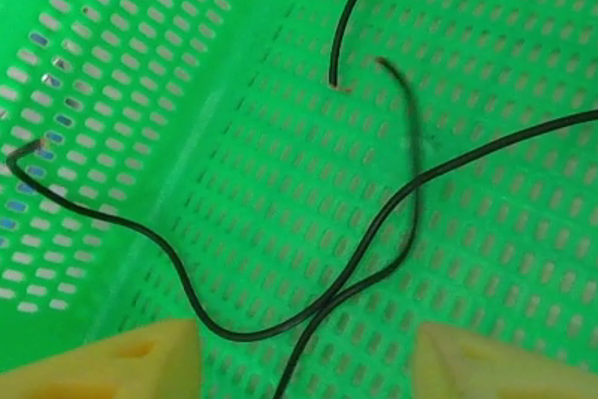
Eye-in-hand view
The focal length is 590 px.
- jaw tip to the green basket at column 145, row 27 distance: 17.1 cm
